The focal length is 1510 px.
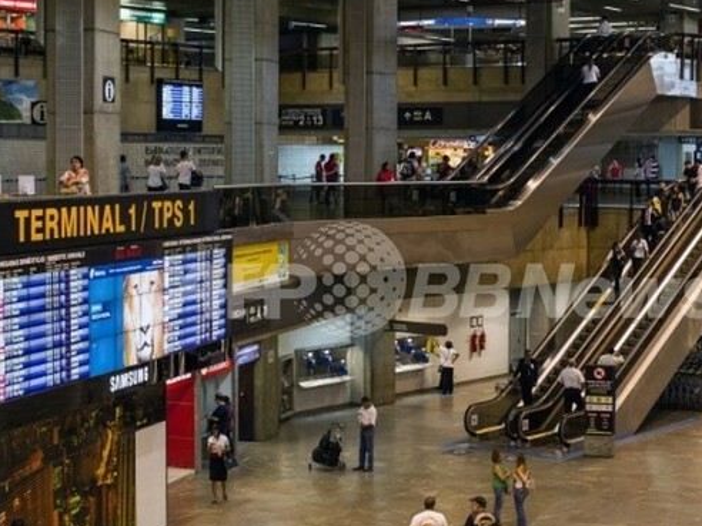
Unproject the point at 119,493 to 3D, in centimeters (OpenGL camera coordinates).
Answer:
(-292, -292, -1929)

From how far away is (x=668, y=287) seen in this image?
1186 inches

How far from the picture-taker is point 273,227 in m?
23.6

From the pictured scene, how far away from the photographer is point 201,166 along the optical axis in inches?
1501

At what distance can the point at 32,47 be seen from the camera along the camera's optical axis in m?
32.2

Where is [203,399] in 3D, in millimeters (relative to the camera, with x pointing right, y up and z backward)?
(-2470, -2297, -25551)

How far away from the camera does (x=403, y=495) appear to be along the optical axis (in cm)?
2233

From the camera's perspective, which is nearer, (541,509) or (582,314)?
(541,509)

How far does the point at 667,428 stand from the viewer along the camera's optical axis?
28390mm

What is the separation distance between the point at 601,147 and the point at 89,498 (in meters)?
18.7

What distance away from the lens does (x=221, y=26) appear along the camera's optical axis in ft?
100

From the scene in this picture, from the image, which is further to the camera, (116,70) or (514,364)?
(514,364)

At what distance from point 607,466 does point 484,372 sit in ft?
39.1

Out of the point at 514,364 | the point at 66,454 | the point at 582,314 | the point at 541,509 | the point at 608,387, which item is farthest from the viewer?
the point at 514,364

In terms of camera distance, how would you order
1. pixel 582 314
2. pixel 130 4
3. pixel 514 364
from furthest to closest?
pixel 130 4, pixel 514 364, pixel 582 314

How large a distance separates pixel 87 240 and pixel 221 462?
5.43m

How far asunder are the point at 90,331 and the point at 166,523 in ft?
14.0

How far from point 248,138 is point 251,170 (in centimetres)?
63

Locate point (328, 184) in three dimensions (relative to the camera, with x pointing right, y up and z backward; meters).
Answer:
(-0.37, 1.32, -25.56)

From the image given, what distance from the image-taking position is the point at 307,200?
25.0m

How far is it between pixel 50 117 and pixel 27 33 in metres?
10.4

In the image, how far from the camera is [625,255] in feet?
104
